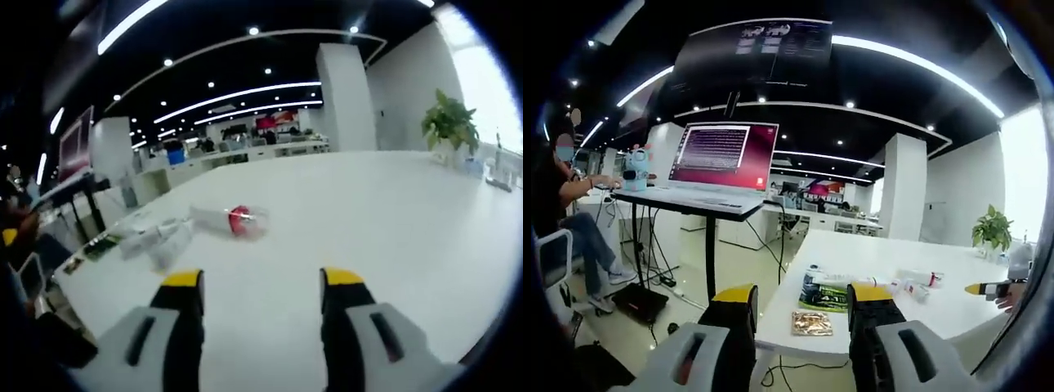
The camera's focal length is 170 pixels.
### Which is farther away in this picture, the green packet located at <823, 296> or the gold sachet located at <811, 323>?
Looks like the green packet.

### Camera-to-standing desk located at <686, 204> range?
That's 23.1 cm.

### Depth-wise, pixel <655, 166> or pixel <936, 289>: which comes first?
Pixel <936, 289> is nearer the lens.

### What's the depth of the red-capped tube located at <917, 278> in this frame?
I'd estimate 39.1 cm.

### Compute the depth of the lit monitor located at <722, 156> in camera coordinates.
Estimated at 47.8 cm.

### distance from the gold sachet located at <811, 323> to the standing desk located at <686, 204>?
roughly 27.7 cm

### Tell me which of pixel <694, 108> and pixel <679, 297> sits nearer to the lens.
Closer: pixel <679, 297>

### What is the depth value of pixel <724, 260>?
Roughly 206.3 cm from the viewpoint.

